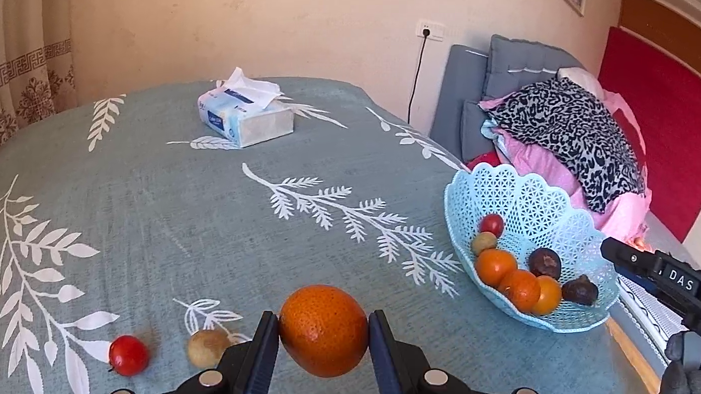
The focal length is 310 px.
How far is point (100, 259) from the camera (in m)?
0.229
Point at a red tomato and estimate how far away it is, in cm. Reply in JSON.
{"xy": [129, 356], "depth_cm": 16.0}
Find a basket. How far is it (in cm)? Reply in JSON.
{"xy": [537, 213], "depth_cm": 31.6}
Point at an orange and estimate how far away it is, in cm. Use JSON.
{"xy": [322, 324], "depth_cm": 10.9}
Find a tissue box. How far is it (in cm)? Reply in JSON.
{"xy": [224, 109], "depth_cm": 37.9}
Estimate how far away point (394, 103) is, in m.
1.431
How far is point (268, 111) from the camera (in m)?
0.383
